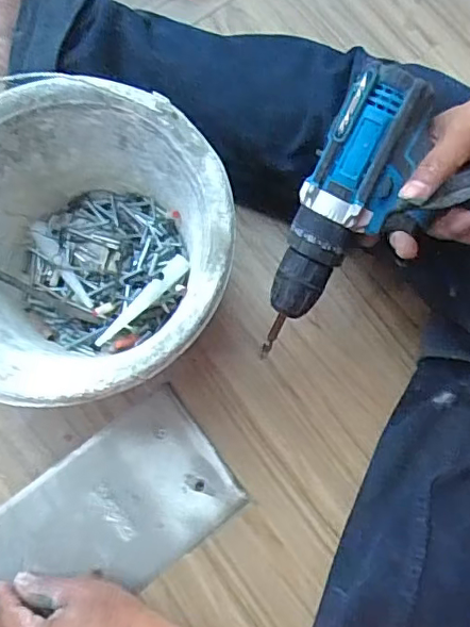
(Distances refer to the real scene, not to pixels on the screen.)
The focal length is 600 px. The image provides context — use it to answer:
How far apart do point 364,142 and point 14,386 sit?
0.294 meters

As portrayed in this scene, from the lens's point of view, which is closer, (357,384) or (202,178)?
(202,178)

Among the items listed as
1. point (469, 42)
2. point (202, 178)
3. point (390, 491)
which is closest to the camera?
point (202, 178)

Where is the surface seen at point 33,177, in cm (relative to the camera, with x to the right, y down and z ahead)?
(-18.4, -12.5, 54.4)

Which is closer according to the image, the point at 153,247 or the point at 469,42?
the point at 153,247

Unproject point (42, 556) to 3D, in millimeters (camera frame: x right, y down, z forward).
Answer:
(-164, 204, 551)

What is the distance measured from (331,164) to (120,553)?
378 mm

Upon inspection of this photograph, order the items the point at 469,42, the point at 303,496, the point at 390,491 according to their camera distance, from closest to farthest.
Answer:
1. the point at 390,491
2. the point at 303,496
3. the point at 469,42

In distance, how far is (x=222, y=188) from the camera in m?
0.451

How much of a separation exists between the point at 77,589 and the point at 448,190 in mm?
409

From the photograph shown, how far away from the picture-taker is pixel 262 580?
0.542m

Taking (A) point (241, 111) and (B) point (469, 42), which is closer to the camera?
(A) point (241, 111)

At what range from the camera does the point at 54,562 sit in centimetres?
55.1

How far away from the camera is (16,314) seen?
562 millimetres

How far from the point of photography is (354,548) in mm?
509

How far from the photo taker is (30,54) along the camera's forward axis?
567 mm

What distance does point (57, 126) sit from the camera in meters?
0.499

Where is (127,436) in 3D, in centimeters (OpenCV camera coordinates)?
(-9.7, 11.0, 56.7)

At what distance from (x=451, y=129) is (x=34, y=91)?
32.1 cm

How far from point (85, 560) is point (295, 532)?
182mm

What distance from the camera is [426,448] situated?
50.1 centimetres

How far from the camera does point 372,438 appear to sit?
561mm

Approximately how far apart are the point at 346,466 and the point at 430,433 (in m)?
0.089
